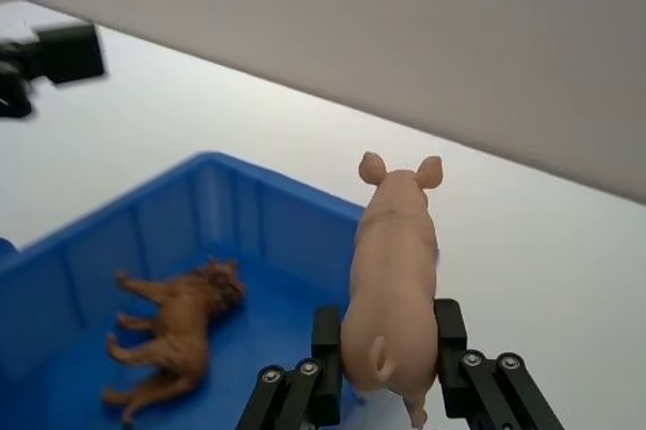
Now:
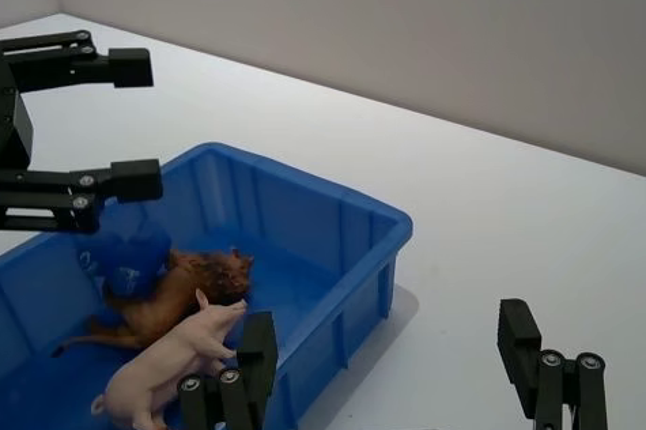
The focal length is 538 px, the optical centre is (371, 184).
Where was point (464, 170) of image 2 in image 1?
[465, 192]
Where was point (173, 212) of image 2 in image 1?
[168, 227]
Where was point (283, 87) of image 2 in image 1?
[273, 96]
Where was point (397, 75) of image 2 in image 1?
[394, 90]
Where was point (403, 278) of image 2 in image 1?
hidden
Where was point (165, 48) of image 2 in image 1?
[146, 48]
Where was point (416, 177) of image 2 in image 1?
hidden
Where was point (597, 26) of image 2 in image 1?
[604, 53]
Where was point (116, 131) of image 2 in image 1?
[95, 134]
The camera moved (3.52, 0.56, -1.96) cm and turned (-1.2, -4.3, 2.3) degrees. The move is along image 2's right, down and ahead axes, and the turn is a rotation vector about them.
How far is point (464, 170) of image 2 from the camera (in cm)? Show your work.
Match in image 1: (465, 192)
Lens distortion: small
Corrected for the turn = (465, 192) rotated by (1.2, 4.3, -2.3) degrees = (507, 176)
Shift in x = 507 - 464 = 43 px
Pixels from centre = 507 - 371 = 136 px
Depth = (focal length × move right - pixels from centre × move ahead) / shift = (538 × 3.52 - 136 × (-1.96)) / 43 = (1893.76 - (-266.56)) / 43 = 2160.32 / 43 = 50.2 cm
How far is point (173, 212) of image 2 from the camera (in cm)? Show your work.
Match in image 1: (168, 227)
Lens distortion: small
Corrected for the turn = (168, 227) rotated by (1.2, 4.3, -2.3) degrees = (215, 222)
Shift in x = 215 - 173 = 42 px
Pixels from centre = 215 - 371 = -156 px
Depth = (focal length × move right - pixels from centre × move ahead) / shift = (538 × 3.52 - (-156) × (-1.96)) / 42 = (1893.76 - 305.76) / 42 = 1588 / 42 = 37.8 cm
